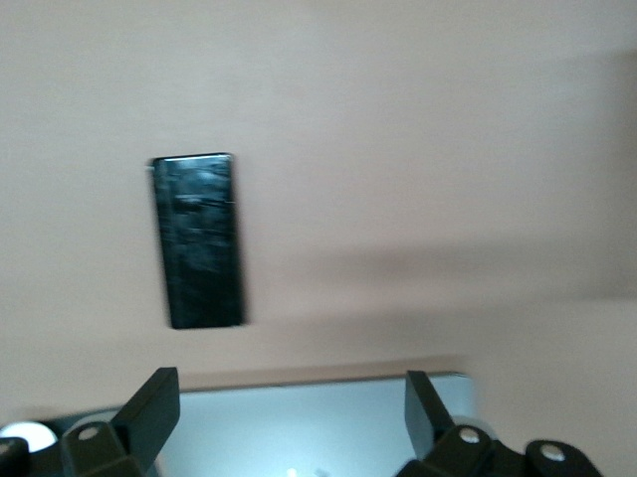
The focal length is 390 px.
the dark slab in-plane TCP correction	10 centimeters to the left, then 4 centimeters up
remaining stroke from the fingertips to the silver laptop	20 centimeters
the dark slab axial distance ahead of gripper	20 centimeters
